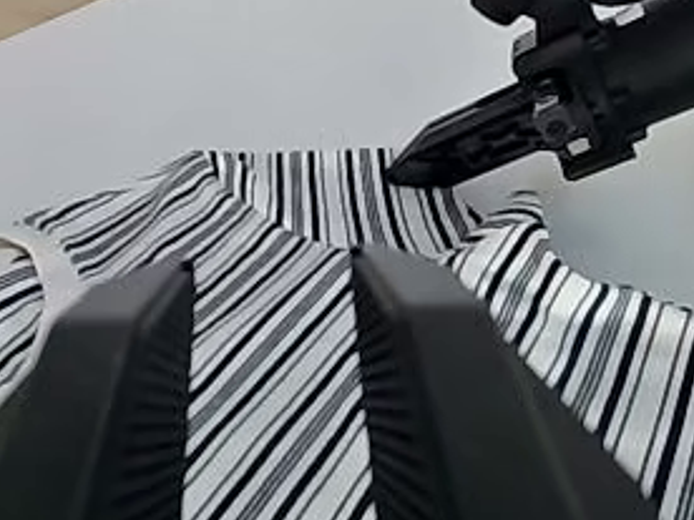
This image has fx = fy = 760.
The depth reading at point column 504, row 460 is 0.06 meters.
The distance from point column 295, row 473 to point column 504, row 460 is 0.20 meters.
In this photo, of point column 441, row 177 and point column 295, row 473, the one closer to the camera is point column 295, row 473.
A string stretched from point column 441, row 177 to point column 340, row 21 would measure 0.26 meters.
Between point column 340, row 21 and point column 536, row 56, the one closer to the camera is point column 536, row 56.
